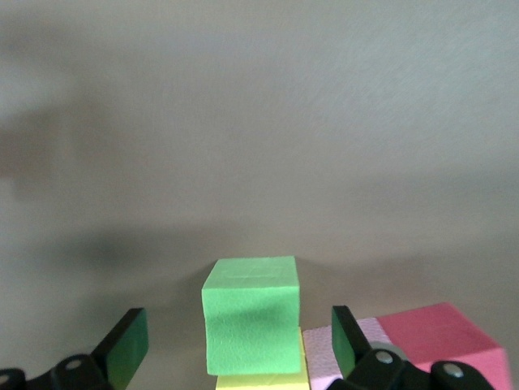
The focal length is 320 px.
Listing them left to right as the camera sees them, which should I name first, the green block near (249,294) or the pink block near (431,333)?
the green block
To push the green block near (249,294) away from the pink block near (431,333), should I put my hand on the right or left side of the green block near (249,294), as seen from the camera?
right
